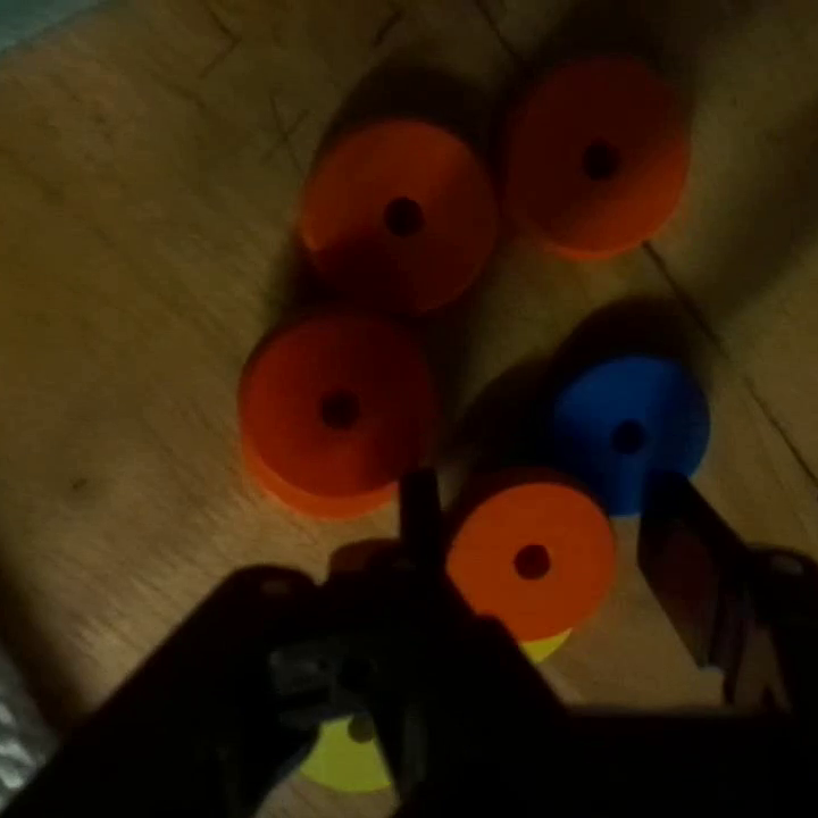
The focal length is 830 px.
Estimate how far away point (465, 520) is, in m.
0.16
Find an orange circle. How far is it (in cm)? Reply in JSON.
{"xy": [529, 560], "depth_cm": 16.6}
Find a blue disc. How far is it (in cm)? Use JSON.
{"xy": [631, 412], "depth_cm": 17.0}
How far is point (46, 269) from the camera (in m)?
0.15
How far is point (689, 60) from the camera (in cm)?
16.2
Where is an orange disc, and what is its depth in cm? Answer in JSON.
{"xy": [398, 208], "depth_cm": 15.4}
